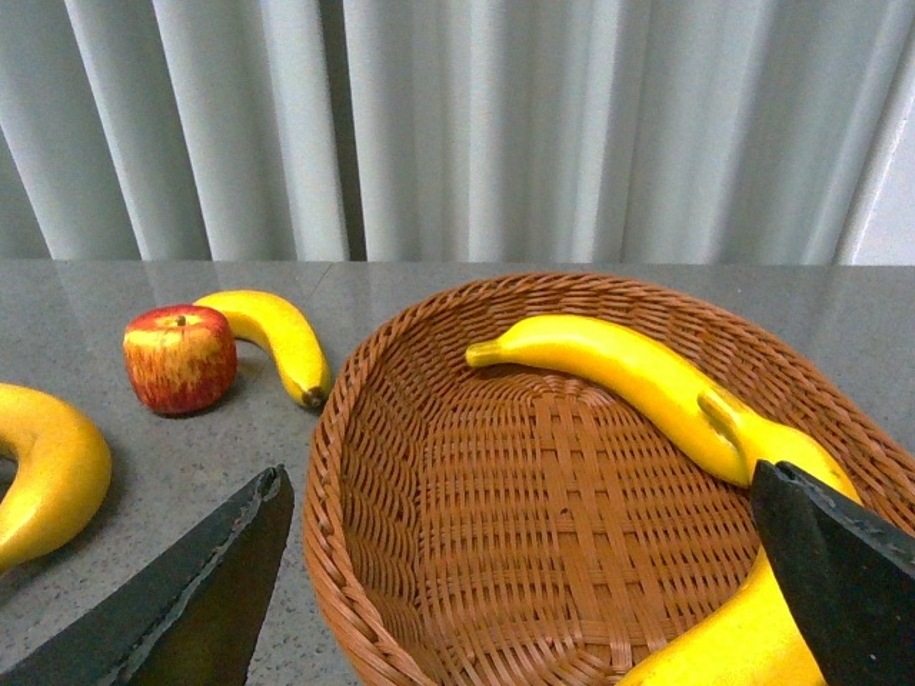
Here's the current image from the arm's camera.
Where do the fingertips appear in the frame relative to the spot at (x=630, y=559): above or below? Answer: above
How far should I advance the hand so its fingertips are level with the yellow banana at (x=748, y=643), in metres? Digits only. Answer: 0.034
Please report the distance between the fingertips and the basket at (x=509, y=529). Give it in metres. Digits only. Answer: 0.190
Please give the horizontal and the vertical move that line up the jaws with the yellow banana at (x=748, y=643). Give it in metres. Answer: right 0.085, down 0.102
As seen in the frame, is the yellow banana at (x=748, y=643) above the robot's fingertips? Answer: no
